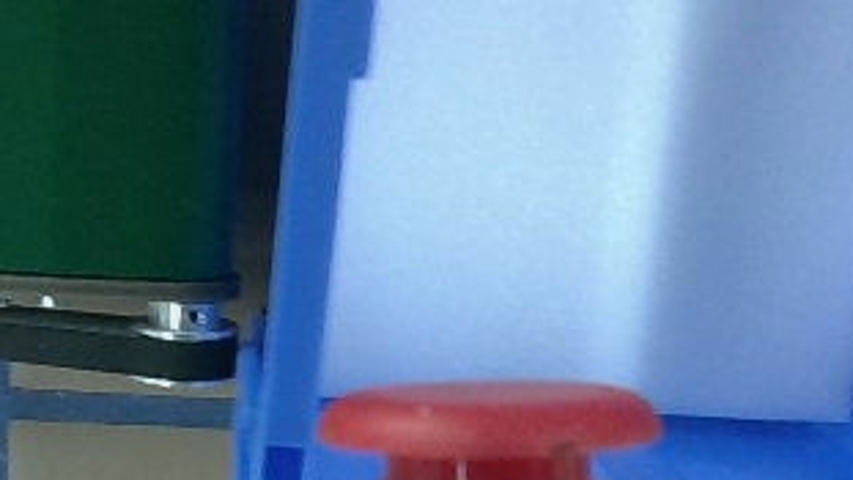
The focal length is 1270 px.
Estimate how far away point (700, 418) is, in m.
0.387
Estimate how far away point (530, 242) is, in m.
0.363
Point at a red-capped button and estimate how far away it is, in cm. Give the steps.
Location: (464, 442)
Endpoints: (333, 445), (634, 445)
Size in pixels = 634 - 333 = 301 px
Actual size ≈ 3.5 cm
Distance from the camera = focal length * actual size / size in pixels = 1270 * 3.5 / 301 = 14.8 cm
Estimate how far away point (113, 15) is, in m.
0.286
